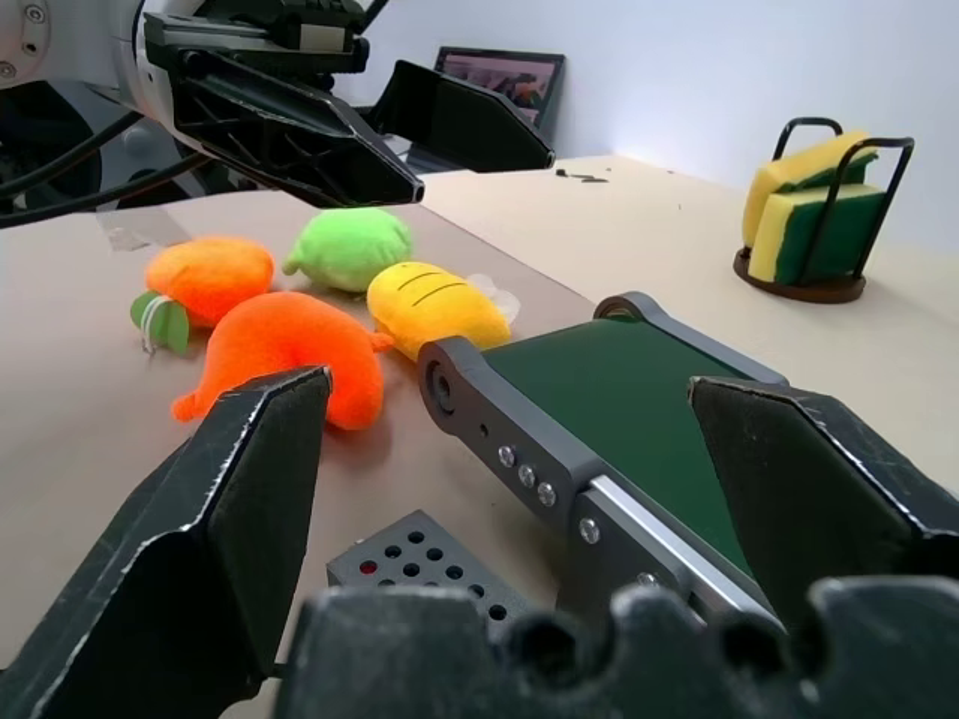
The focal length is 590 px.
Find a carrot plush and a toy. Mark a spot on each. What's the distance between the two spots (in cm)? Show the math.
Carrot plush: at (280, 330), depth ≈ 29.3 cm
Toy: at (198, 277), depth ≈ 35.5 cm
Difference in the image plane ≈ 7.9 cm
Depth difference = 35.5 - 29.3 = 6.2 cm
Total distance = √(difference in the image plane² + depth difference²) = √(7.9² + 6.2²) = 10.0 cm
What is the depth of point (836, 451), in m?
0.066
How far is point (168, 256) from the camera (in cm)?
36.6
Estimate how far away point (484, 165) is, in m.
0.209
